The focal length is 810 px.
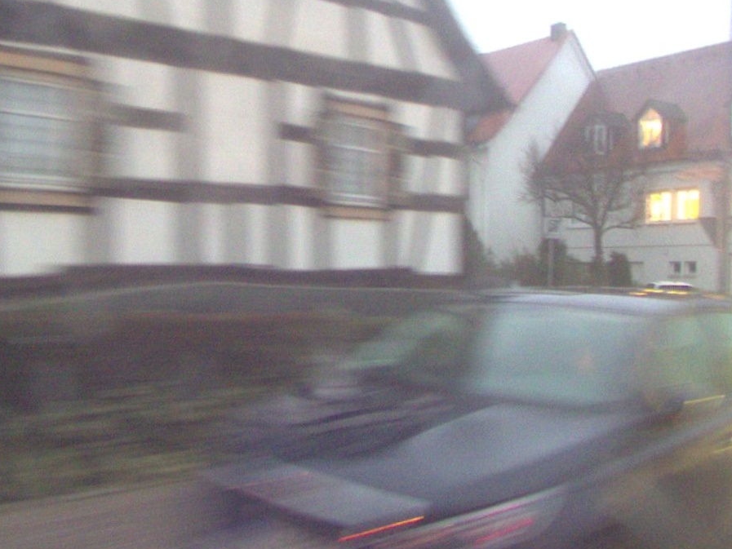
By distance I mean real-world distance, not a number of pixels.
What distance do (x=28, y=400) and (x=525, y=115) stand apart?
37.5 metres

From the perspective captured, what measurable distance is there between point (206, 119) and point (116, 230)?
1529 millimetres

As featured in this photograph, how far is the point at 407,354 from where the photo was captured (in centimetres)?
451

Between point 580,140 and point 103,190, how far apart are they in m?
28.6

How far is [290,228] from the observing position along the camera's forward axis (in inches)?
361

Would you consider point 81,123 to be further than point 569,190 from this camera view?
No

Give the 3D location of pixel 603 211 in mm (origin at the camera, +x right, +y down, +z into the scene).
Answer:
(8662, -2232, 32151)

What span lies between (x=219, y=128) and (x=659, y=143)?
27006mm

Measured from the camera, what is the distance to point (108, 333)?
5.28 m

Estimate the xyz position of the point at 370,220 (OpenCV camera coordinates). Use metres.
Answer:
(0.02, -0.63, 10.04)

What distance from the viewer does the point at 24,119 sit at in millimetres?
7184

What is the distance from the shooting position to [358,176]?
10.3m

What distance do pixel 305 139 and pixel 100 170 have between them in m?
2.66

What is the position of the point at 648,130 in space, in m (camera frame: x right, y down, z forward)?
(11.74, -5.89, 37.00)

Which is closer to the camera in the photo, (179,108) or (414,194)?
(179,108)

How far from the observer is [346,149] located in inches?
398

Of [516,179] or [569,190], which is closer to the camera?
[569,190]

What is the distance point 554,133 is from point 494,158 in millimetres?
4478

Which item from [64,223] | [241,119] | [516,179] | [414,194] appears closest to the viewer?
[64,223]

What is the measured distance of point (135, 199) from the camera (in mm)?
7718

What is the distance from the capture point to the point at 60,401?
4.98 m

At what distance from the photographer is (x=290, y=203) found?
30.1 feet

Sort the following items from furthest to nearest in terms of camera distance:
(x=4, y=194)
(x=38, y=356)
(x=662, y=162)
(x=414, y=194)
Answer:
(x=662, y=162) > (x=414, y=194) > (x=4, y=194) > (x=38, y=356)
